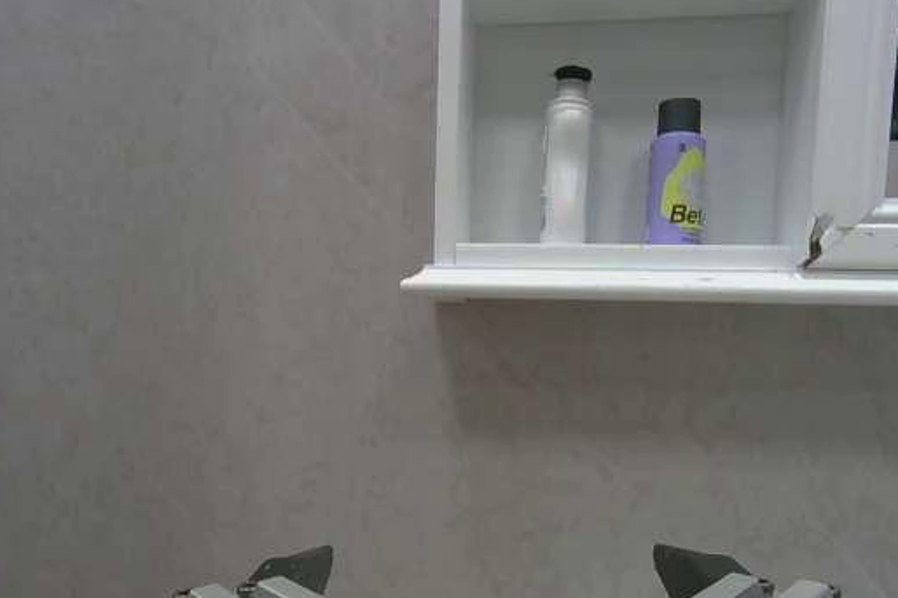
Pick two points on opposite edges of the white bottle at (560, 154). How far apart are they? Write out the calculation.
Actual size ≈ 3.8 cm
Edge pixels: (543, 153), (590, 156)
Size in pixels = √((590 - 543)² + (156 - 153)²) = 47 px
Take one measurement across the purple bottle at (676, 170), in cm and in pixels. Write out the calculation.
Actual size ≈ 4.2 cm
Edge pixels: (650, 170), (705, 172)
Size in pixels = √((705 - 650)² + (172 - 170)²) = 55 px
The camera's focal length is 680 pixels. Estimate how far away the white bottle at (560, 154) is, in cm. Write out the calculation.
Distance from the camera = focal length · actual size / size in pixels = 680 · 3.8 / 47 = 55.0 cm
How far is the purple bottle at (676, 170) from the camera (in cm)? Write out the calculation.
Distance from the camera = focal length · actual size / size in pixels = 680 · 4.2 / 55 = 51.9 cm
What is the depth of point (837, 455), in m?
0.594
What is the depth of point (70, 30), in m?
0.664
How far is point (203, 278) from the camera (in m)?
0.670
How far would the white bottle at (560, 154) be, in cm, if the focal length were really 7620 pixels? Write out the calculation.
Distance from the camera = focal length · actual size / size in pixels = 7620 · 3.8 / 47 = 616.1 cm
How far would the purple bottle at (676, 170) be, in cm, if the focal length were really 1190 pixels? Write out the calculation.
Distance from the camera = focal length · actual size / size in pixels = 1190 · 4.2 / 55 = 90.9 cm
